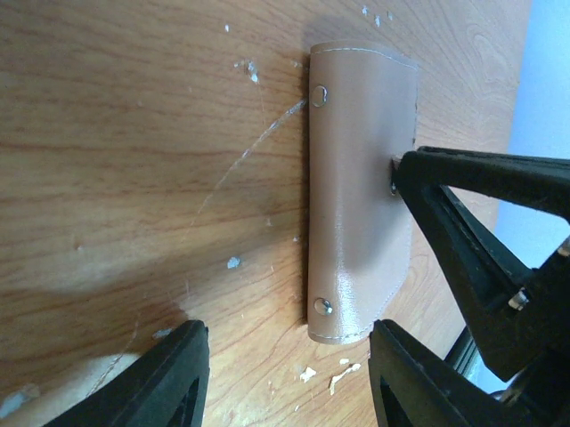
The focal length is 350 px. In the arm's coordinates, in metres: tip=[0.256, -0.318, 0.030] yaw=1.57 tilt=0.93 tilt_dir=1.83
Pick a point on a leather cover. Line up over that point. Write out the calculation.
Leather cover: at (362, 126)
Spot straight below the gripper: (233, 318)
Offset right in the picture ≈ 0.045 m
Offset up in the picture ≈ 0.057 m
Picture right, in the arm's axes = (cos(yaw), sin(yaw)) = (cos(1.57), sin(1.57)) = (0.001, 1.000)
Picture up, in the arm's axes = (-sin(yaw), cos(yaw)) = (-1.000, 0.001)
Move = offset right * picture right + offset up * picture up = 0.045 * (0.001, 1.000) + 0.057 * (-1.000, 0.001) = (-0.057, 0.045) m
Goal = tip + move = (0.256, -0.318) + (-0.057, 0.045) = (0.199, -0.273) m
Distance to move = sqrt((-0.057)^2 + 0.045^2) = 0.073 m
Lined up before the move (within 0.02 m)? 0.073 >= 0.02, so no
